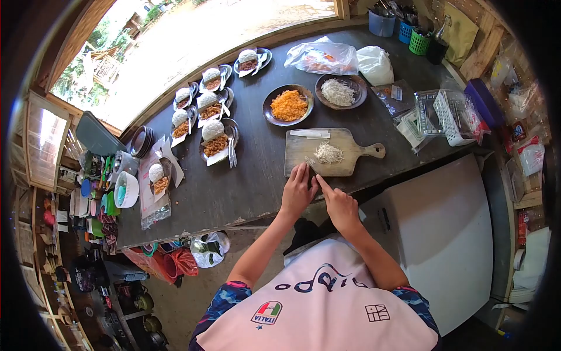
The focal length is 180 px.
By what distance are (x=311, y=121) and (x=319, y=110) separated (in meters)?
0.055

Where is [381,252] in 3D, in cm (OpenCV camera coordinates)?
(22.8, 16.1, 35.0)

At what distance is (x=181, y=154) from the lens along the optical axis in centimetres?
74.1

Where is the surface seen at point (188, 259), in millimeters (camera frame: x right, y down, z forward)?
(-845, 676, 1336)

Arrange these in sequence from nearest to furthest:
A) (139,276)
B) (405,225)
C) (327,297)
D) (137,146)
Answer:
1. (327,297)
2. (405,225)
3. (137,146)
4. (139,276)

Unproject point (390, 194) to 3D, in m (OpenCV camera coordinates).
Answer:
(0.385, 0.040, 0.560)

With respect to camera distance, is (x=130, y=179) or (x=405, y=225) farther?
(x=130, y=179)

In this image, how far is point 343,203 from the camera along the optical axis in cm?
42.0

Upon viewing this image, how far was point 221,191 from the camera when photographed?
626 millimetres

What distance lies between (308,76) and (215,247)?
1.358 metres

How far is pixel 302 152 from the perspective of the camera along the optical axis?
1.835ft

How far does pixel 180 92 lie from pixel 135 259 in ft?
5.072

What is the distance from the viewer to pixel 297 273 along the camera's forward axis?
390mm

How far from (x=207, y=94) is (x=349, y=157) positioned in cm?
66.5

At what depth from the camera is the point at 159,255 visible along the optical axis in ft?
4.762

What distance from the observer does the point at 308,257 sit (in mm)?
448

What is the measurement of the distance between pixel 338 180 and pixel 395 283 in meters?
0.343

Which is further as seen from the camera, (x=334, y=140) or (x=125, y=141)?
(x=125, y=141)

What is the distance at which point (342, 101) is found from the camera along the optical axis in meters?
0.550

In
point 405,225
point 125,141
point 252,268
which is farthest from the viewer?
point 125,141

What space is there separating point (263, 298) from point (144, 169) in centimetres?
97.1

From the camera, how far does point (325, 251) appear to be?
42.9 centimetres

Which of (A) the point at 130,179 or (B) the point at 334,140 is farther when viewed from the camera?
(A) the point at 130,179
